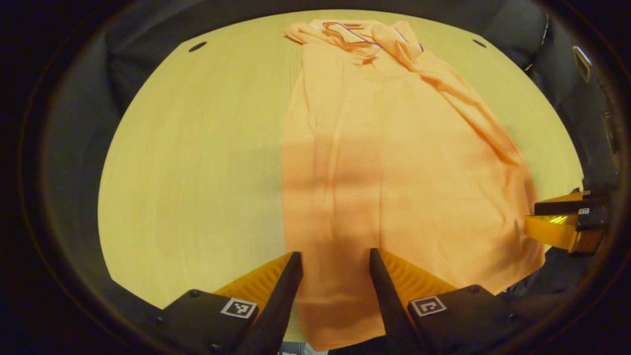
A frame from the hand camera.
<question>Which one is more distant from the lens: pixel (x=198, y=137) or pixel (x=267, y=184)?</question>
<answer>pixel (x=198, y=137)</answer>
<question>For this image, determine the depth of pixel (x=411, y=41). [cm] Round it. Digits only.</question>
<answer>22</answer>
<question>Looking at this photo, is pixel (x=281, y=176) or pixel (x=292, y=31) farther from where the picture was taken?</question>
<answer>pixel (x=292, y=31)</answer>
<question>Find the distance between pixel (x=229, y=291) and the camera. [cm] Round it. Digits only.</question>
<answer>8</answer>
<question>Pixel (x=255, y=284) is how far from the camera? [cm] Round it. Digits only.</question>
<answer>10</answer>
